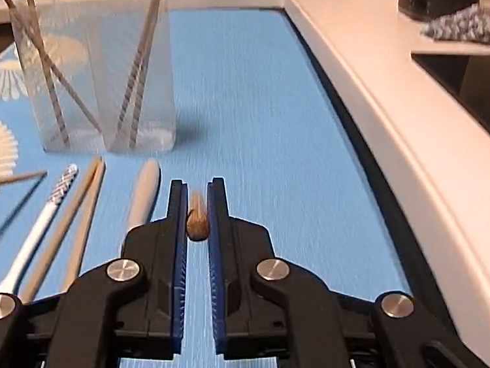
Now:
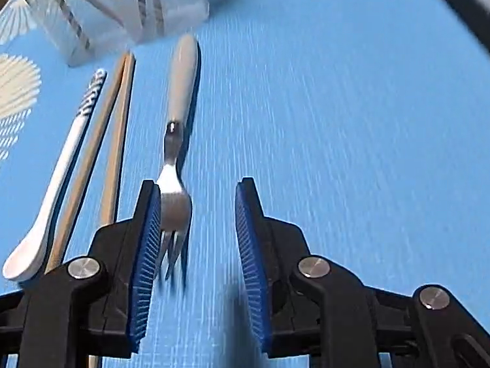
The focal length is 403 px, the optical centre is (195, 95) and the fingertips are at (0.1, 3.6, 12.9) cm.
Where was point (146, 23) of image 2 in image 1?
[120, 133]
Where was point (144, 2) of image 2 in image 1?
[124, 119]
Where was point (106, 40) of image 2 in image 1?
[82, 137]
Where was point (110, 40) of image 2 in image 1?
[86, 138]
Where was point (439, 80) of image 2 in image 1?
[342, 248]
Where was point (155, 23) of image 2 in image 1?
[128, 137]
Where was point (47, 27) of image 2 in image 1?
[33, 102]
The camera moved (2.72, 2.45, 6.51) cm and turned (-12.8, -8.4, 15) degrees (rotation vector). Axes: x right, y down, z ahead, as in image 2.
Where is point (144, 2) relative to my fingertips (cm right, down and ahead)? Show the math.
Match in image 1: (124, 119)
Lens distortion: too large to triangulate
Estimated depth ≈ 31.8 cm
Right of the camera ≈ -4.2 cm
Down from the camera ≈ -7.5 cm
From the fingertips = (right, down, depth) − fingertips = (-4.2, -7.5, 31.8) − (0.1, 3.6, 12.9) = (-4.3, -11.1, 18.9) cm
Between the fingers? no
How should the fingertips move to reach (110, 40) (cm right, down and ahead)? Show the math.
Match in image 1: (86, 138)
Lens distortion: small
Corrected for the turn = (86, 138) rotated by (12.8, 8.4, -15) degrees = (150, 67)
Disparity in x = 150 − 110 = 40 px
Pixels from centre = 150 − 195 = -45 px
Depth = (focal length × move right − pixels from centre × move ahead) / disparity = (403 × 2.72 − (-45) × 6.51) / 40 = (1096.16 − (-292.95)) / 40 = 1389.11 / 40 = 34.7 cm
Right of the camera ≈ -7.5 cm
Down from the camera ≈ -4.9 cm
From the fingertips = (right, down, depth) − fingertips = (-7.5, -4.9, 34.7) − (0.1, 3.6, 12.9) = (-7.6, -8.5, 21.8) cm
Between the fingers? no
